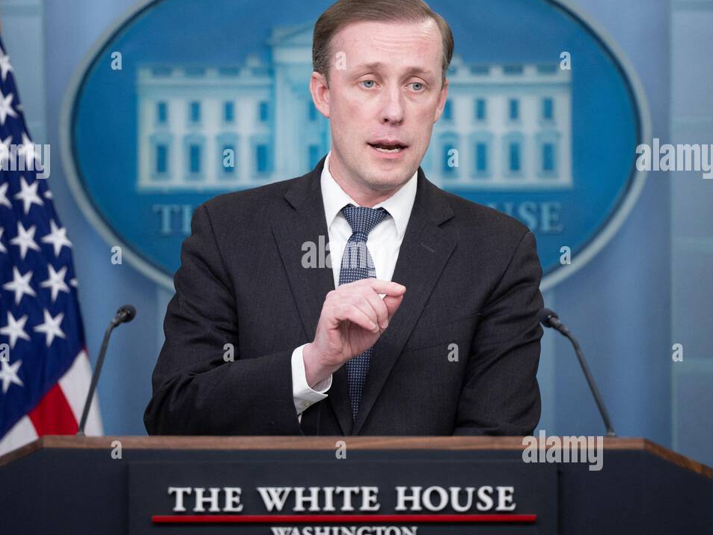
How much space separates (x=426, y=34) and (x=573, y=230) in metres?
2.44

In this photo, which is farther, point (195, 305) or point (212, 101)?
point (212, 101)

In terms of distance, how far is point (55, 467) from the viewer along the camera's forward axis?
1882 mm

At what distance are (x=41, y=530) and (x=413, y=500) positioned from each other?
626 mm

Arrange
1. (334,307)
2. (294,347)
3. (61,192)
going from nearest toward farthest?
1. (334,307)
2. (294,347)
3. (61,192)

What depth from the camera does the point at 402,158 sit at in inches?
99.9

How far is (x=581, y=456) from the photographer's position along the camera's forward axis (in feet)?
6.21

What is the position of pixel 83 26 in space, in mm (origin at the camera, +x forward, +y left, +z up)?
(4910, 1193, 1052)

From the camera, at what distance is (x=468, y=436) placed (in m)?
1.99

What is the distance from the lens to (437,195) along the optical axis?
2.67m

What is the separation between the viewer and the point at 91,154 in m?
4.79

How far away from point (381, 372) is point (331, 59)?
77 centimetres

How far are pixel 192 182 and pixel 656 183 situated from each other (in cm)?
202

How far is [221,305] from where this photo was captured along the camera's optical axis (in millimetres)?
2474

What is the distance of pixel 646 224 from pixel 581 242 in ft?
1.10

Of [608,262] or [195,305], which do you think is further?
[608,262]

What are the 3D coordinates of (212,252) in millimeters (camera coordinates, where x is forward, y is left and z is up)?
(2542, 328, 34)

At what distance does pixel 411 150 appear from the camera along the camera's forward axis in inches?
99.9

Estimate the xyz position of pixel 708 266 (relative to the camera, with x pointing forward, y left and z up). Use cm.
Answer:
(494, -155, 0)

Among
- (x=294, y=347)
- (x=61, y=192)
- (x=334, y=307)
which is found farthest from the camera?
(x=61, y=192)

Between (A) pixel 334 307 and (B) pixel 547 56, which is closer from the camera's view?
(A) pixel 334 307

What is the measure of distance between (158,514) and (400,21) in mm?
1259

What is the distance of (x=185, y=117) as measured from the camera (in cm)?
485
